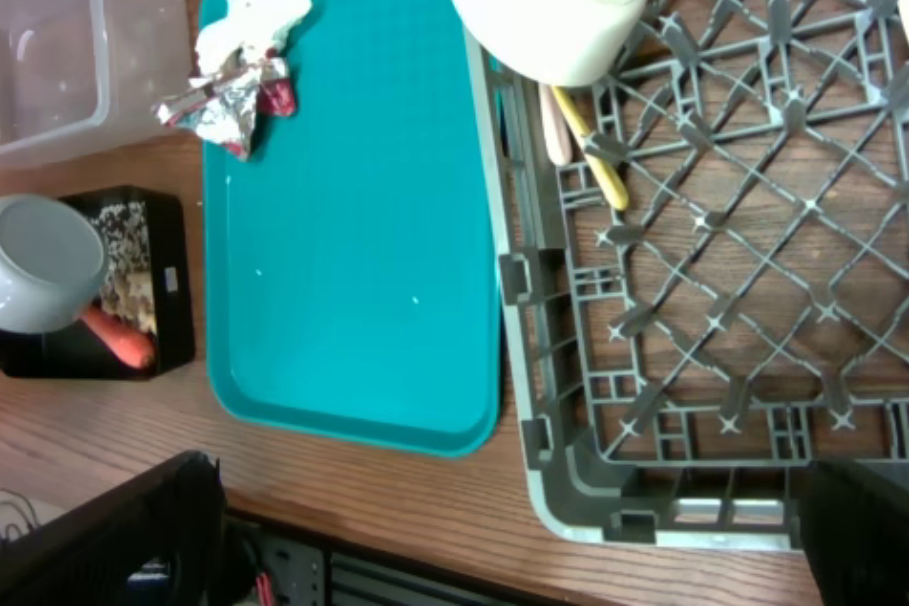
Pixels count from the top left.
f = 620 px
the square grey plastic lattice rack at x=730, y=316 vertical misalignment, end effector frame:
0.123 m down
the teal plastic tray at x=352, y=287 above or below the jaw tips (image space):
above
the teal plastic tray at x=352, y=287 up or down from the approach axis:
down
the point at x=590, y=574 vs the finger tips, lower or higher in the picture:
lower
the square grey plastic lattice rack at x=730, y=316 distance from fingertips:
0.325 m
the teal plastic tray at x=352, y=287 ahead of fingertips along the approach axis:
0.391 m
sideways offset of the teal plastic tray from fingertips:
0.135 m to the left
